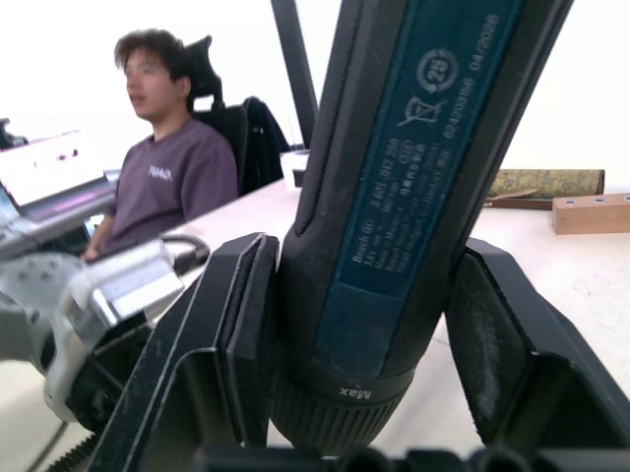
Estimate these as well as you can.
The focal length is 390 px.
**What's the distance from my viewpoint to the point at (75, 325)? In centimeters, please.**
16.6 centimeters

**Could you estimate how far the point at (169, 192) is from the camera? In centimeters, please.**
95.6 centimeters

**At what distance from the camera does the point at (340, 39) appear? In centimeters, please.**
6.1 centimeters

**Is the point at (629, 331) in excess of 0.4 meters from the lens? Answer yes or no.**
no

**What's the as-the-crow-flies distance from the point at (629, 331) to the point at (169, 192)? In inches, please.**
36.1 inches

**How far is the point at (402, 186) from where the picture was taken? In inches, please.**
2.5 inches

